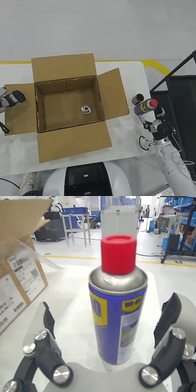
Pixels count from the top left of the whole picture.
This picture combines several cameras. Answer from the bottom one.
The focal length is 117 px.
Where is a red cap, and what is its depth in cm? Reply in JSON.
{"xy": [118, 256], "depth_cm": 9.4}
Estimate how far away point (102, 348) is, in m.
0.18
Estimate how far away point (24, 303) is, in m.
0.30
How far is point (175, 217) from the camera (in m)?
2.73
